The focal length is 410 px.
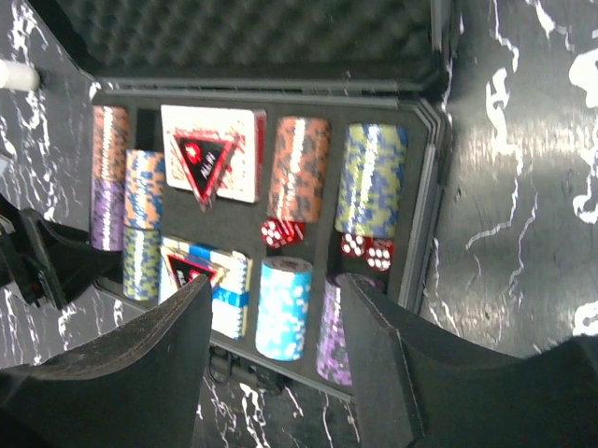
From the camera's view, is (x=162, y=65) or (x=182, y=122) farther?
(x=162, y=65)

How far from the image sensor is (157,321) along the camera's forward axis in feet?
0.312

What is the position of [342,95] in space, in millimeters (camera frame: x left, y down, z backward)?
(-28, -83, -263)

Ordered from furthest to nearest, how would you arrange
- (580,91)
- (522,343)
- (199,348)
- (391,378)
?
(522,343) > (580,91) > (199,348) > (391,378)

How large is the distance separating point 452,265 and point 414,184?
81mm

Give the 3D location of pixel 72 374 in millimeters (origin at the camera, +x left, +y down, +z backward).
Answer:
(30, 20, -52)

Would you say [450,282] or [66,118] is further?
[66,118]

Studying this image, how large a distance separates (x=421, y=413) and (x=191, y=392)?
68 millimetres

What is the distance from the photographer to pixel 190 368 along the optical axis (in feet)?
0.358

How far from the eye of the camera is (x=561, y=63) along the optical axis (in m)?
0.250

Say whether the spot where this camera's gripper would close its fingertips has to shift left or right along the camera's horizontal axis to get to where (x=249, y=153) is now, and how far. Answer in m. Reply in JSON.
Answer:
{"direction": "left", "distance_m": 0.027}

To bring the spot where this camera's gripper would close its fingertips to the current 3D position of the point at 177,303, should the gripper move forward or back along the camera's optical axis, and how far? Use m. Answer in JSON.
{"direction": "back", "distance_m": 0.039}

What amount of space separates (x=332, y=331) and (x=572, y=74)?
0.217 meters

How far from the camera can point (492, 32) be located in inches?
10.45

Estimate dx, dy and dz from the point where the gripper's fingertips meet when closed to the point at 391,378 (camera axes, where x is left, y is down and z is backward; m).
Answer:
(-0.028, 0.012, 0.063)

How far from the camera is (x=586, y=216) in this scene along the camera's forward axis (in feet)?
0.826

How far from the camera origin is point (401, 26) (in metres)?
0.234

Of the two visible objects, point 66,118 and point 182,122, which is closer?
point 182,122

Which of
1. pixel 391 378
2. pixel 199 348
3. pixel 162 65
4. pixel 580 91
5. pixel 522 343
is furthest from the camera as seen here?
pixel 162 65

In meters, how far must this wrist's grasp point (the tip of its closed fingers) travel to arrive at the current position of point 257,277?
0.164

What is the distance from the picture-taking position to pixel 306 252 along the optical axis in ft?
0.961

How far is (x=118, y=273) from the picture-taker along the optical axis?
0.398m

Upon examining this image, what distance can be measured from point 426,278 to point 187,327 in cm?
23.3

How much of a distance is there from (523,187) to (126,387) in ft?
0.889

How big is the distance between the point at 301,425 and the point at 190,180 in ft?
0.804

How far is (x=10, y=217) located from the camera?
1.109ft

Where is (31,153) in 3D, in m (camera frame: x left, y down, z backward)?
(0.375, -0.099, -0.548)
